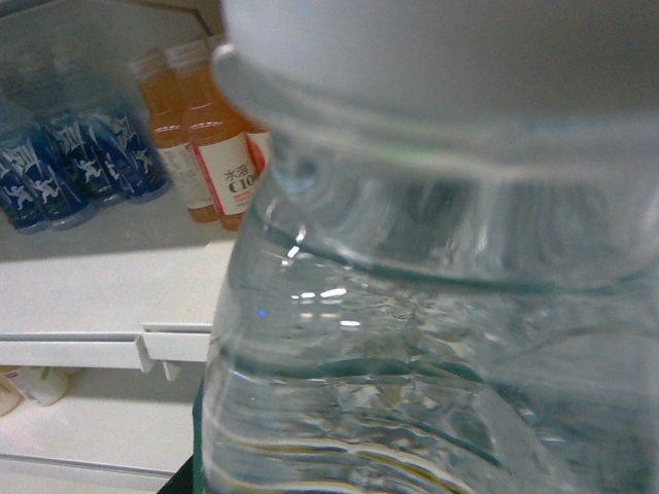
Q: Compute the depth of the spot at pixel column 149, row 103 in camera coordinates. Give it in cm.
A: 45.5 cm
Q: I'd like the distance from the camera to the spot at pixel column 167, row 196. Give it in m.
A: 0.636 m
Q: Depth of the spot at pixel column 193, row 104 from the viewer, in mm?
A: 413 mm
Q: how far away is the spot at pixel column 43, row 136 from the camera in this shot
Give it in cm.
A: 57.3 cm
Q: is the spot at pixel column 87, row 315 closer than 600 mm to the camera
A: yes
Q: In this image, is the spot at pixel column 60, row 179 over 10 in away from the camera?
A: yes
